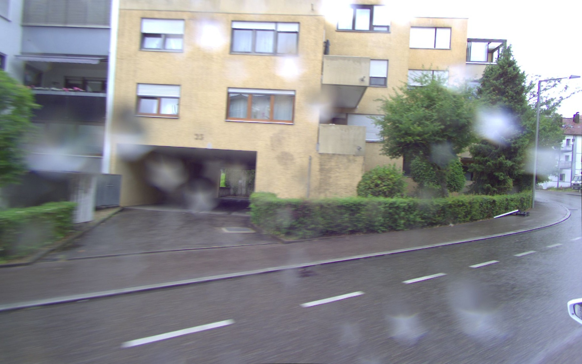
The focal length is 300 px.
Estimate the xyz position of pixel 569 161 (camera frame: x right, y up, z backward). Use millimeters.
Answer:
(44359, 3427, -47894)

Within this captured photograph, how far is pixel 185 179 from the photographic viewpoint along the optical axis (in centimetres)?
2033

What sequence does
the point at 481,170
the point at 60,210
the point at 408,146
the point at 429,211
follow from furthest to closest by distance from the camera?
1. the point at 481,170
2. the point at 408,146
3. the point at 429,211
4. the point at 60,210

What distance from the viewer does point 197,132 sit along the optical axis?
41.9 feet

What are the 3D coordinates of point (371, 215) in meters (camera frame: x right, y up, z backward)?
(2.37, -0.92, -9.07)

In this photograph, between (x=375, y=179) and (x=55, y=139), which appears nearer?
(x=375, y=179)

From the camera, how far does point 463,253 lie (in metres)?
11.6

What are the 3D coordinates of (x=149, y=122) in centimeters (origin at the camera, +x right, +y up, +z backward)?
(-621, 256, -1290)

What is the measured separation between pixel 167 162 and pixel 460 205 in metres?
15.5

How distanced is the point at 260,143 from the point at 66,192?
22.9ft

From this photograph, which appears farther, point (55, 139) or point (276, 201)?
point (55, 139)

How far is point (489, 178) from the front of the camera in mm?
18791

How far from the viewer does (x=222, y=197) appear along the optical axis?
972 inches

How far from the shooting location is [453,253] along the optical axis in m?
11.3

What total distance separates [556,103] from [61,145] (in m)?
35.7

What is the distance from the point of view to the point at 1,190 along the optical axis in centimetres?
758

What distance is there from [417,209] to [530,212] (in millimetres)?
9961

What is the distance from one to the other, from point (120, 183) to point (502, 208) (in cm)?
1865

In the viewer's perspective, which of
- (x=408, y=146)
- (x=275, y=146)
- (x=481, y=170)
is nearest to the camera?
(x=408, y=146)

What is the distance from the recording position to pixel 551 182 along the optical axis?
48.1m

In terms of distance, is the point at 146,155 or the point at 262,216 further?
the point at 146,155

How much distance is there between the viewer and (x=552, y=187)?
44.8 meters

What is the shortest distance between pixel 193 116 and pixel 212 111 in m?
0.80
